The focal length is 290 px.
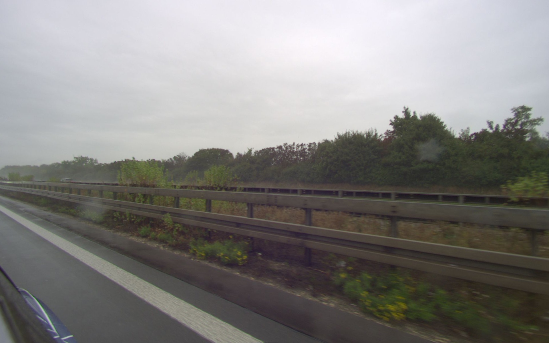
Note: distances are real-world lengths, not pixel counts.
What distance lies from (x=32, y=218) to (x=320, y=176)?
26.5m

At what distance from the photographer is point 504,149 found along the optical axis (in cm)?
2289

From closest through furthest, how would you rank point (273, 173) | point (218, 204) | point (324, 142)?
point (218, 204) < point (324, 142) < point (273, 173)

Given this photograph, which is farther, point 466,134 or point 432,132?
point 466,134

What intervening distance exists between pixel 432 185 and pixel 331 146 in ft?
35.6

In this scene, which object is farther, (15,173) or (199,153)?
(199,153)

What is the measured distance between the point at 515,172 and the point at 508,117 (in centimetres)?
655

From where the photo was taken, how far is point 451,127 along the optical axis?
2591 centimetres

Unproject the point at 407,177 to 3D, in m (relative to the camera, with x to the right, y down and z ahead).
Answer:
(12.52, 0.58, 26.04)

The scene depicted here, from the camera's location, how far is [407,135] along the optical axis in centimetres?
2603

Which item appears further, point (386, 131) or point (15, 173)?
point (386, 131)

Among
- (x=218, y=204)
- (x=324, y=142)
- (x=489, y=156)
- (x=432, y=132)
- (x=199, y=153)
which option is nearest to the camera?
(x=218, y=204)

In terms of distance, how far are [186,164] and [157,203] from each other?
45448 mm

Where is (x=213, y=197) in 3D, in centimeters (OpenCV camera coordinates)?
(-211, 95, 1058)

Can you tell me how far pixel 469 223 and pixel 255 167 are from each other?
38.3 m

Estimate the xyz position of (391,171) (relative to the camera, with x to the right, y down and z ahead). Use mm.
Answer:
(11761, 77, 27564)

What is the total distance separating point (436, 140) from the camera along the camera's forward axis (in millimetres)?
24690

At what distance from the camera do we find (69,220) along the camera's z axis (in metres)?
10.1

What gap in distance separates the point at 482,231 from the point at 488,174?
23217 mm

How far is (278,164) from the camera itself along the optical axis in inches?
1587

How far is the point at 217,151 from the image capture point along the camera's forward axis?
1930 inches

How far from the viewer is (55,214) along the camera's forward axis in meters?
12.0

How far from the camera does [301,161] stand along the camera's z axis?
38.2m
